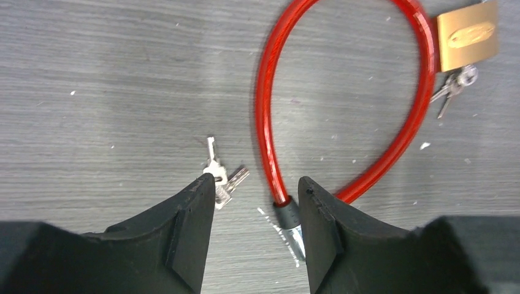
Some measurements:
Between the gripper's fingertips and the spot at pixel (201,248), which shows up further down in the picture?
The spot at pixel (201,248) is further down in the picture.

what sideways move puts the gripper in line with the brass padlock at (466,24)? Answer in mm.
About 188 mm right.

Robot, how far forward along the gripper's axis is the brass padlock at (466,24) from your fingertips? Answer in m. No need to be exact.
0.15 m forward.

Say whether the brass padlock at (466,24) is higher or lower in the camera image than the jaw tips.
In the camera image, the brass padlock at (466,24) appears higher than the jaw tips.

